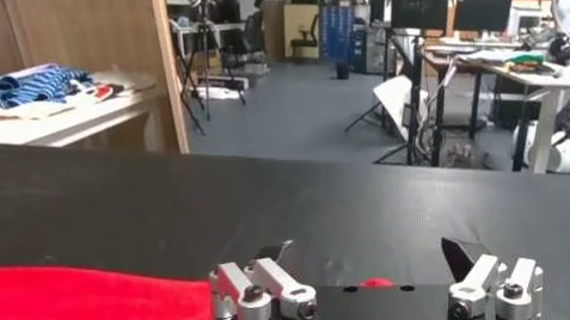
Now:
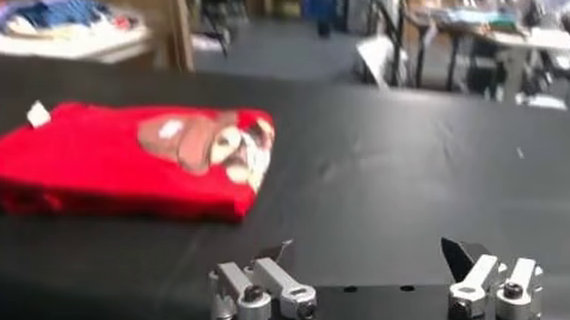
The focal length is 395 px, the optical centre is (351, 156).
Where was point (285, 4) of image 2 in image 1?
[303, 49]
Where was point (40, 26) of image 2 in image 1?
[6, 105]
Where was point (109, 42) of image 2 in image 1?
[84, 115]
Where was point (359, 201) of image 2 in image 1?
out of view
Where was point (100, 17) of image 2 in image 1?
[79, 88]
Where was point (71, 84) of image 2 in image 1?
out of view
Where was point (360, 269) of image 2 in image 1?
out of view
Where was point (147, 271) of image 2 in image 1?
out of view
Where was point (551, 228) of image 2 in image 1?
out of view
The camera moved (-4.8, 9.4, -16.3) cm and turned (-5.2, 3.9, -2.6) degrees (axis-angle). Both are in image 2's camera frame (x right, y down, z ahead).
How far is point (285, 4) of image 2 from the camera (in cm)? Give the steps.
In image 1: (303, 49)
Lens distortion: small
Corrected for the turn = (303, 49) rotated by (5.2, -3.9, 2.6) degrees = (280, 5)
Shift in x = 280 - 285 = -5 px, too small to triangulate
Depth by eye ≈ 726.7 cm
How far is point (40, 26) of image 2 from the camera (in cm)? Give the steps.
In image 1: (6, 105)
Lens distortion: small
Corrected for the turn = (6, 105) rotated by (5.2, -3.9, 2.6) degrees = (-48, 46)
Shift in x = -48 - 40 = -88 px
Pixels from centre = -48 - 351 = -399 px
Depth = (focal length * move right - pixels from centre * move ahead) / shift = (395 * (-4.8) - (-399) * (-16.3)) / (-88) = (-1896 - 6503.7) / (-88) = -8399.7 / (-88) = 95.5 cm
